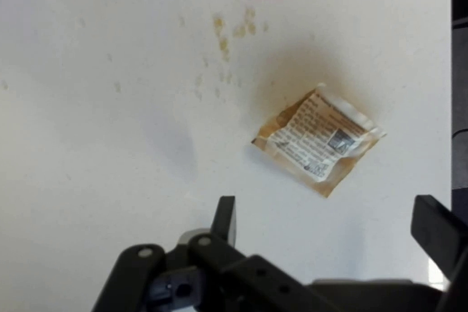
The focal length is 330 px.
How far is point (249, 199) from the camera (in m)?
0.190
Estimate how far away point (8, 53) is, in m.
0.167
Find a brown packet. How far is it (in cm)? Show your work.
Location: (317, 139)
Endpoints: (290, 172), (346, 101)
Size in the image = √((346 − 290)² + (172 − 101)²) = 90 px
Physical size ≈ 4.7 cm
Depth = focal length × physical size / size in the image = 330 × 4.7 / 90 = 17.2 cm
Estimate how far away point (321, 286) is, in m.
0.094
